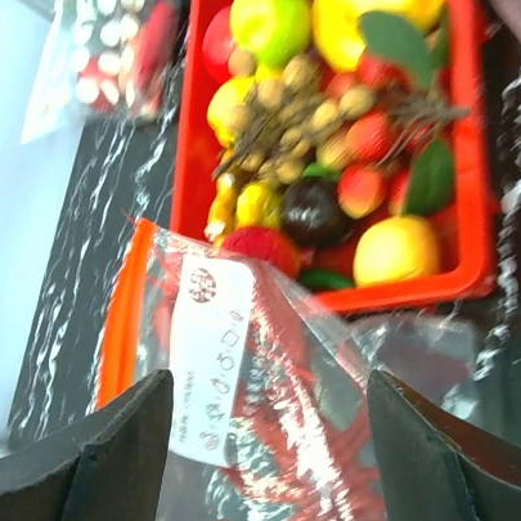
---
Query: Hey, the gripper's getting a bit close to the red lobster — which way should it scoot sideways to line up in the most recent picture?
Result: Right.
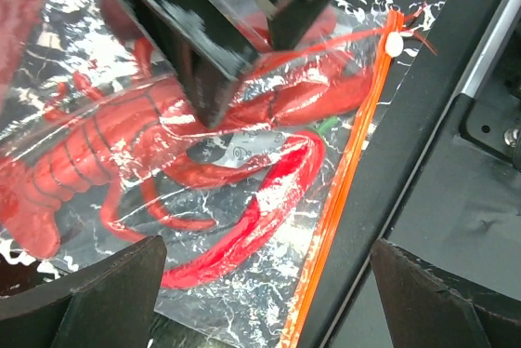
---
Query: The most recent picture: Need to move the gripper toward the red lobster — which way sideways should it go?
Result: Left.
